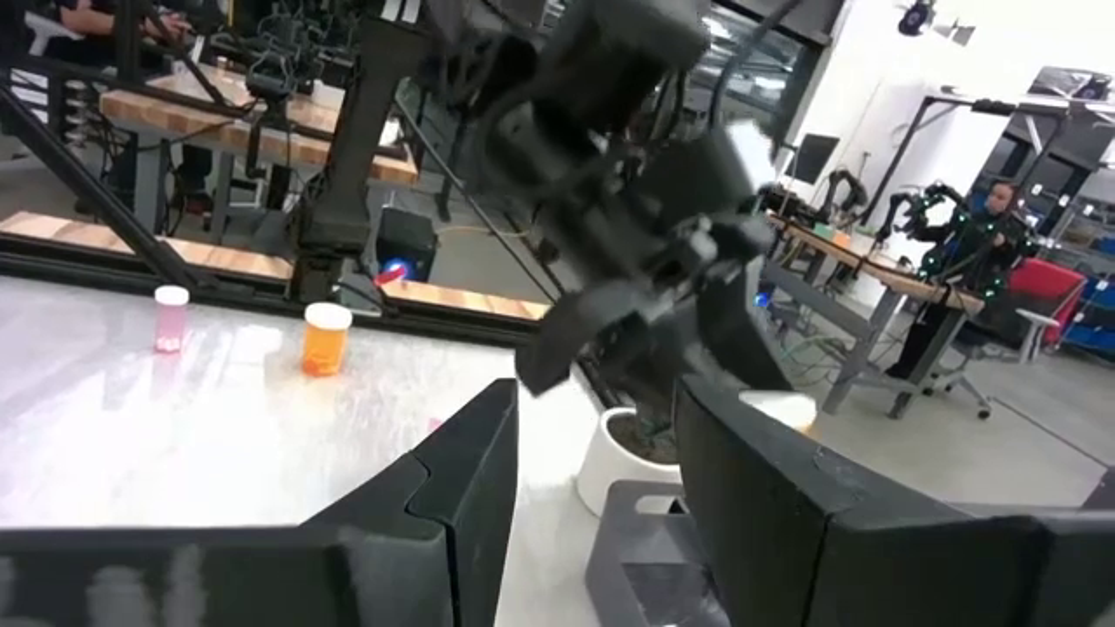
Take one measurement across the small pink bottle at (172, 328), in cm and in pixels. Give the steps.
Actual size ≈ 6.5 cm
Edges: (172, 286), (172, 352)
Size in the image = 352 − 286 = 66 px
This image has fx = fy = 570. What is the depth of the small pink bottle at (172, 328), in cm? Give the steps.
Depth = focal length × actual size / size in the image = 570 × 6.5 / 66 = 56.1 cm
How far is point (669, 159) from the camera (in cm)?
24.9
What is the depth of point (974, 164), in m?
3.983
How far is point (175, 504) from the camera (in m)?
0.397
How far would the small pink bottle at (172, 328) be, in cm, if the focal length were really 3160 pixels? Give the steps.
Depth = focal length × actual size / size in the image = 3160 × 6.5 / 66 = 311.2 cm
